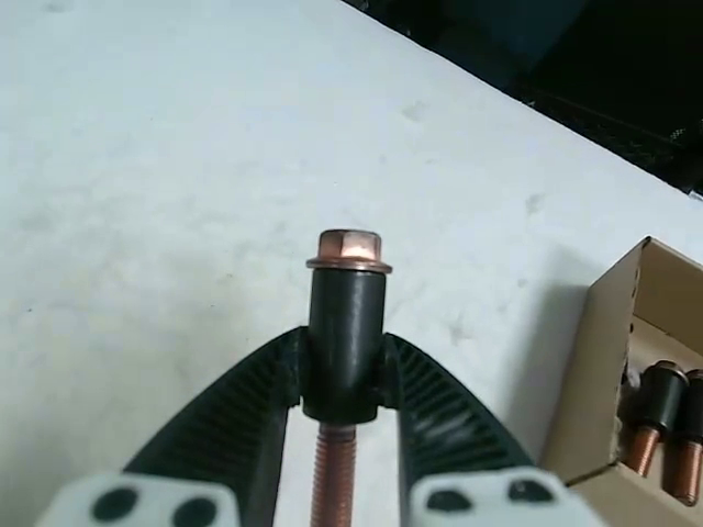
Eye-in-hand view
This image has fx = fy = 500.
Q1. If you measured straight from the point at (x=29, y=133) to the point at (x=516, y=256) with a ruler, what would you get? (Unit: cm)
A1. 28.8cm

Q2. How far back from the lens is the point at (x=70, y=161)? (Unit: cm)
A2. 26.9cm

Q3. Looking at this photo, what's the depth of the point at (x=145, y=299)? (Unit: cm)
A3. 22.8cm

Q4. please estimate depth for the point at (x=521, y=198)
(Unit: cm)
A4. 34.4cm

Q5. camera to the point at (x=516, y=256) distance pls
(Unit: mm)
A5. 306mm

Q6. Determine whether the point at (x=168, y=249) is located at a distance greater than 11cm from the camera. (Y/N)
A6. Y

